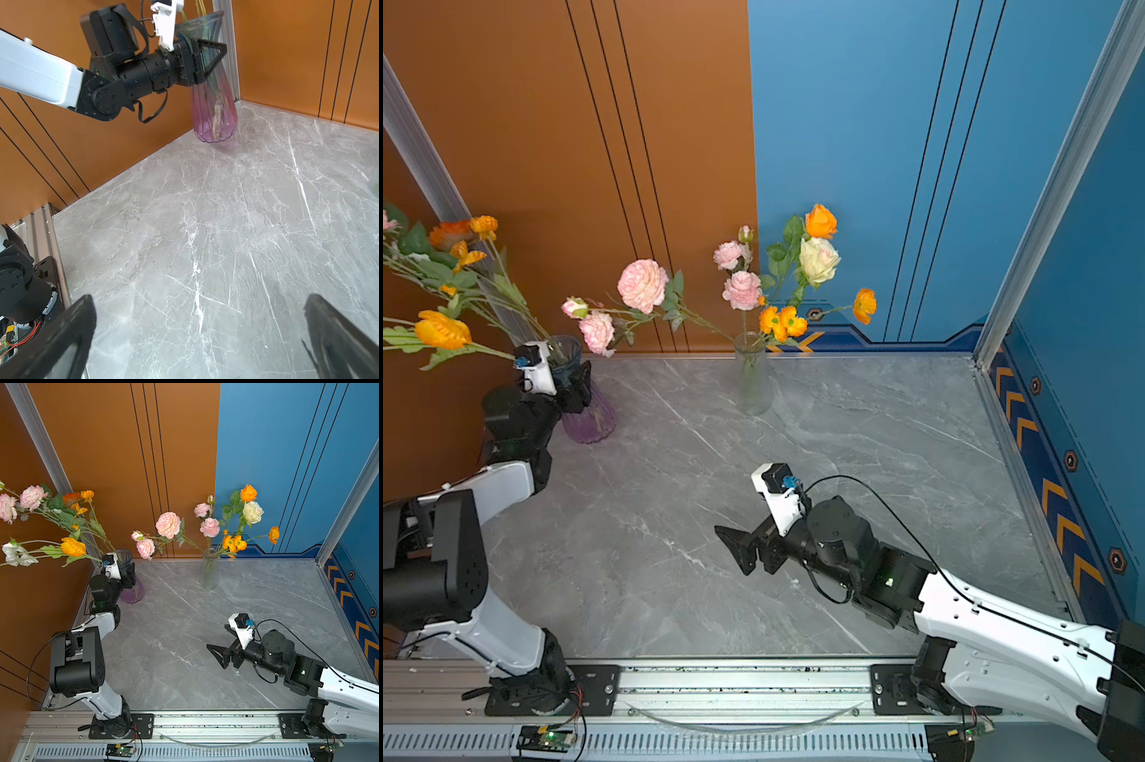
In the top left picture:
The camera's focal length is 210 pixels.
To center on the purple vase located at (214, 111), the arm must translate right.
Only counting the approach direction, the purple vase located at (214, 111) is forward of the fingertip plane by 0.405m.
